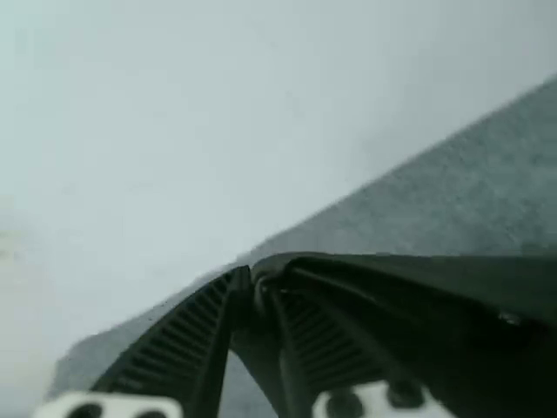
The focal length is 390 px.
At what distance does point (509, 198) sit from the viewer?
1.023 feet

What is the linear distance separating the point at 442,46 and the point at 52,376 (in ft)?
1.637

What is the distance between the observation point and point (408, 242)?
32.3 cm

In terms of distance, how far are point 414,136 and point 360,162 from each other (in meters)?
0.055

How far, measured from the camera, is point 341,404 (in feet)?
0.242

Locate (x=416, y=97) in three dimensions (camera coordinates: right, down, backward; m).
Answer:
(0.143, -0.106, -0.392)

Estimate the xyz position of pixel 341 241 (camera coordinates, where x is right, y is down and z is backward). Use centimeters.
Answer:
(6.2, 3.2, -34.5)

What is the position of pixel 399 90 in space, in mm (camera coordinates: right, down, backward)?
(130, -116, -401)

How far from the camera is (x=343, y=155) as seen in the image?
0.388m

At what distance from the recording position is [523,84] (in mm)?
363

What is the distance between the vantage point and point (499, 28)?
15.44 inches

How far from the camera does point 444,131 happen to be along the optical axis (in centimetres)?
36.5

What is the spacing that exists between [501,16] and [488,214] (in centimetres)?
21.6

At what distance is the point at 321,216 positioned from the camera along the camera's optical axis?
364 millimetres

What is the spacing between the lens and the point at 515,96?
0.359 metres

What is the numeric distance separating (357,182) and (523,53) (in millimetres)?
203

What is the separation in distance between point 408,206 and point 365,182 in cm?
4.6

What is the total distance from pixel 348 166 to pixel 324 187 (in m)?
0.031
